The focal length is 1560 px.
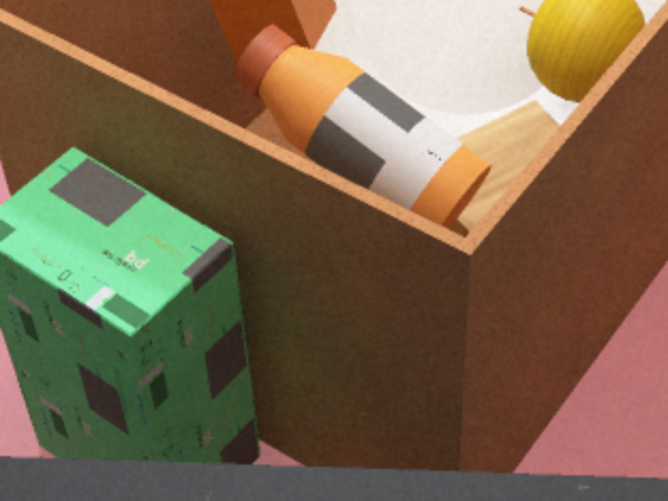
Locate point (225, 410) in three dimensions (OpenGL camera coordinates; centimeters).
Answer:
(-5.0, -7.4, -72.5)

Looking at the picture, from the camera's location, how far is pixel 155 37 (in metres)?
0.807

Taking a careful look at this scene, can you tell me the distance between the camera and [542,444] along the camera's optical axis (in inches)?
30.68

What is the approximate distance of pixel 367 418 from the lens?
705 millimetres

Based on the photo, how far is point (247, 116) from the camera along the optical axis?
923 mm

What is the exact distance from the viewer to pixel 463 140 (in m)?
0.737

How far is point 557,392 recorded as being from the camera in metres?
0.775

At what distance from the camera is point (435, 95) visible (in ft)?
2.609

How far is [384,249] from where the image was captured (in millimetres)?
606

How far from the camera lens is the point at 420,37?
2.621 feet
